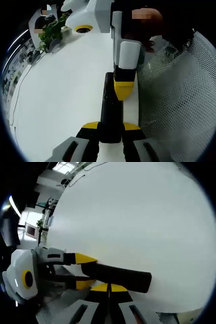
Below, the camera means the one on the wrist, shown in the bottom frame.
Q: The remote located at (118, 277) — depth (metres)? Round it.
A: about 0.12 metres
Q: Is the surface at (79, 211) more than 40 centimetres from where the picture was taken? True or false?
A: false
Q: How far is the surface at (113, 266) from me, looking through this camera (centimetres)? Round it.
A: about 14 centimetres
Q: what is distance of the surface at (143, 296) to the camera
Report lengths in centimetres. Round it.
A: about 10 centimetres
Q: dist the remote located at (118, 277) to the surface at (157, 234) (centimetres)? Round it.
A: about 10 centimetres
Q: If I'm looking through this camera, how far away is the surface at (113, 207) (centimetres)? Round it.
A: about 15 centimetres
